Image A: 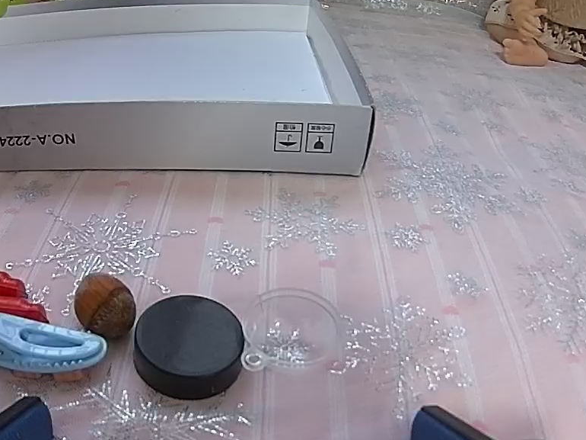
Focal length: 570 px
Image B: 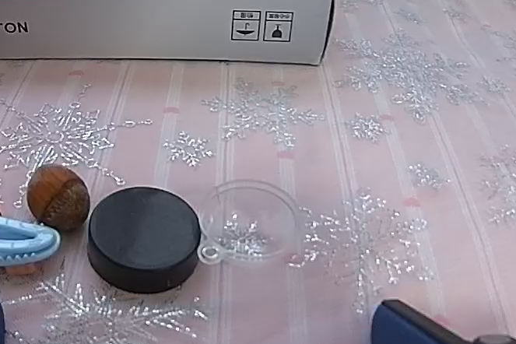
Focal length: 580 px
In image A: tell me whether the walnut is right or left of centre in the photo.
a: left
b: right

a

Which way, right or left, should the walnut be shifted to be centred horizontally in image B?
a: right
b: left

a

